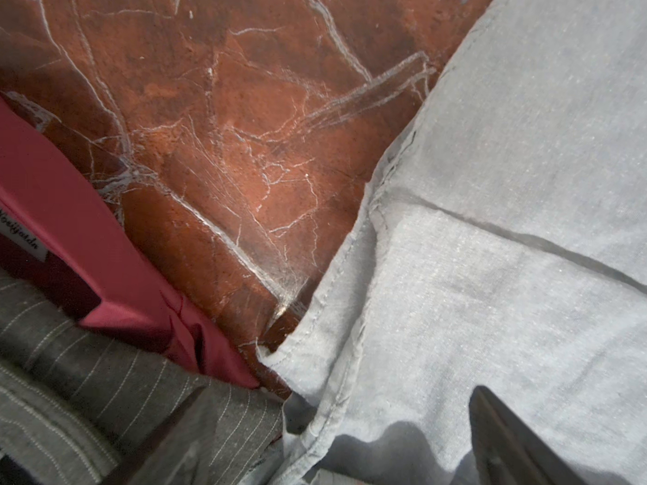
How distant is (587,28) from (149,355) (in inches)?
8.91

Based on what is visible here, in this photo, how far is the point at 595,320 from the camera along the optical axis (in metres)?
0.148

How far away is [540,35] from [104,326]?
0.211 metres

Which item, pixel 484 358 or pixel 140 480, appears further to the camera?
pixel 484 358

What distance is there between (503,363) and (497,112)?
0.119 m

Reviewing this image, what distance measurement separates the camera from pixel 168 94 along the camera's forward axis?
151 millimetres

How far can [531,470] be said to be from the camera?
6.3 centimetres

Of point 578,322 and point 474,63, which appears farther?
point 578,322

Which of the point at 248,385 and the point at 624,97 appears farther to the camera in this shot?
the point at 248,385

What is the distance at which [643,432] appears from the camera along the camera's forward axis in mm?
161

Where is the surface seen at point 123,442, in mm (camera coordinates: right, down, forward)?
(-80, 75, 135)

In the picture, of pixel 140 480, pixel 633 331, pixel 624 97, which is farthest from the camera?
pixel 633 331

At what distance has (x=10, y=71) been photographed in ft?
0.525

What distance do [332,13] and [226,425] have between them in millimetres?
186

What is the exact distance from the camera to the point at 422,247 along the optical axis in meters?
0.151

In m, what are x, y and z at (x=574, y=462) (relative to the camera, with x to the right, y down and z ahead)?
(0.143, 0.116, 0.173)

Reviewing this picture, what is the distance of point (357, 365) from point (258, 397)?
60 mm

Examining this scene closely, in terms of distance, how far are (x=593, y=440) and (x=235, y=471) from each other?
0.196 meters

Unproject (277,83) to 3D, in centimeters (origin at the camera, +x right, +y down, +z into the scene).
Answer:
(-2.1, -6.9, 14.2)

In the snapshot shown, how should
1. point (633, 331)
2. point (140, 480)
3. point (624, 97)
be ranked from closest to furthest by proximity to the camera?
1. point (140, 480)
2. point (624, 97)
3. point (633, 331)

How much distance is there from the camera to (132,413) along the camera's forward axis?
0.134 m

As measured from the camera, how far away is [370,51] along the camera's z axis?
13.3 cm

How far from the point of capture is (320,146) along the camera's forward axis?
14.7 centimetres
